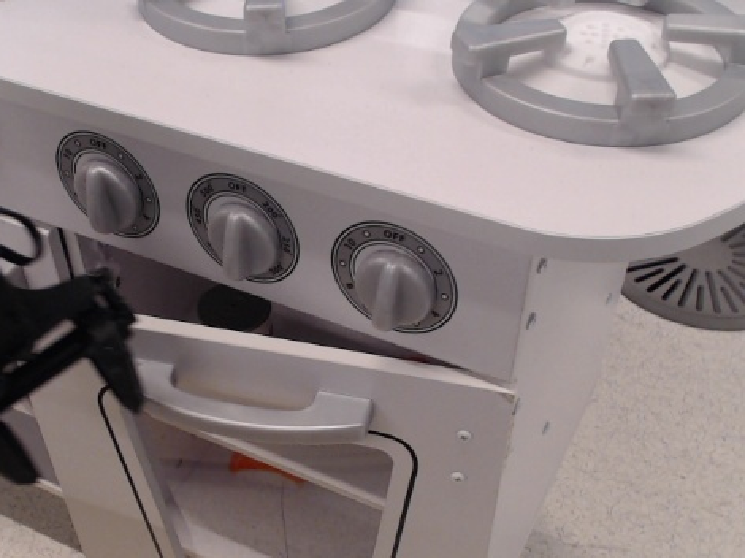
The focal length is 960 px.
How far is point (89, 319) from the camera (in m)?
0.416
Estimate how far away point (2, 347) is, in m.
0.394
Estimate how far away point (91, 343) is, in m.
0.415
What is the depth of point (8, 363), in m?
0.398
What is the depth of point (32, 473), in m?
0.434
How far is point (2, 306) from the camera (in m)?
0.385
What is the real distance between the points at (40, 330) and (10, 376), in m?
0.031
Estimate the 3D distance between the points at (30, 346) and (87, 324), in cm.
2.8
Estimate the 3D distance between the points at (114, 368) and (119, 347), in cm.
1.0
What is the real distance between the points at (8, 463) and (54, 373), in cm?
4.5
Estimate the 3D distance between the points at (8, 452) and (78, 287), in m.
0.078
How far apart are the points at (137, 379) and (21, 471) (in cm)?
6.5
